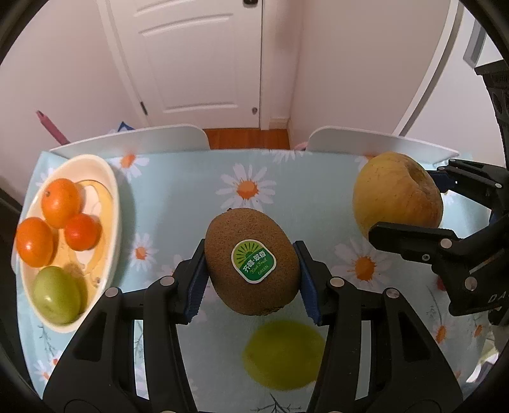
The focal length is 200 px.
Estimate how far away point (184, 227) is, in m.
0.163
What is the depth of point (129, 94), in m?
0.920
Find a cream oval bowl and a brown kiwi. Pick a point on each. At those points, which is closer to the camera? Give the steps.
Cream oval bowl: pixel (92, 268), depth ≈ 13.2 cm
Brown kiwi: pixel (246, 231), depth ≈ 9.9 cm
Compare the depths: 9.9 < 13.2
Answer: brown kiwi
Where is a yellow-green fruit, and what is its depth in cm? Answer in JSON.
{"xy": [393, 190], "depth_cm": 9.3}
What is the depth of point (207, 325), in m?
0.123
